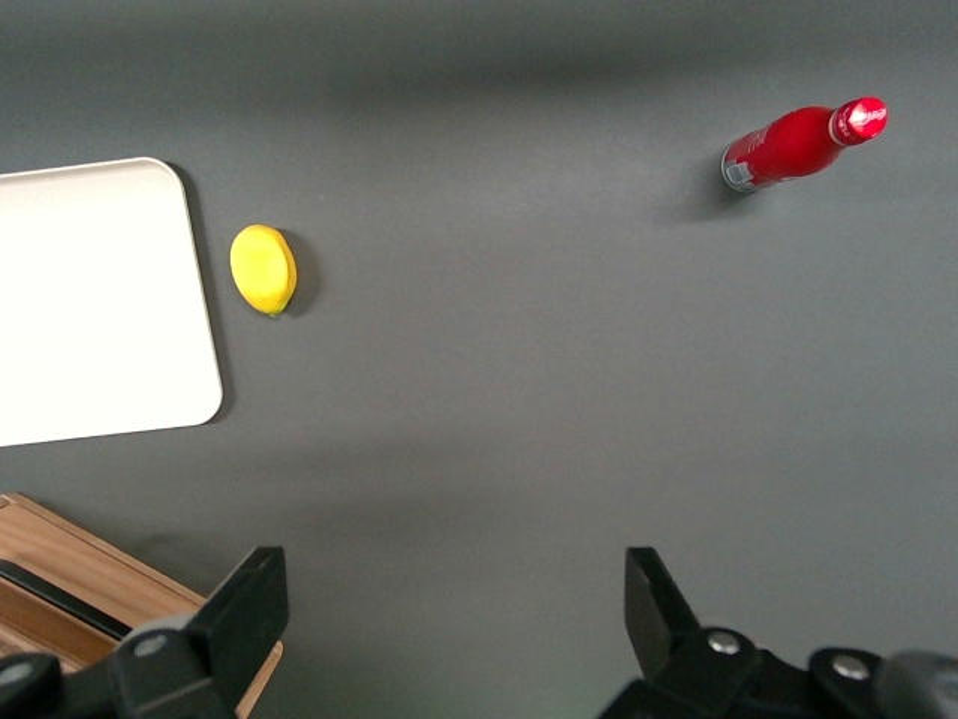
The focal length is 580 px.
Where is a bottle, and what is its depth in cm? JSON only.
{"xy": [800, 143], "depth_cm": 42.1}
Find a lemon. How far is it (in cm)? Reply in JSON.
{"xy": [262, 268], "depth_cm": 54.1}
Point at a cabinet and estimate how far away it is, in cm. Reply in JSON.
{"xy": [92, 575], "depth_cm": 58.0}
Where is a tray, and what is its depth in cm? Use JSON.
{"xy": [107, 298], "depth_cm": 58.2}
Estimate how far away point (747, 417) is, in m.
0.608
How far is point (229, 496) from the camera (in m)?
0.621
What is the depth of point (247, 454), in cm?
61.3
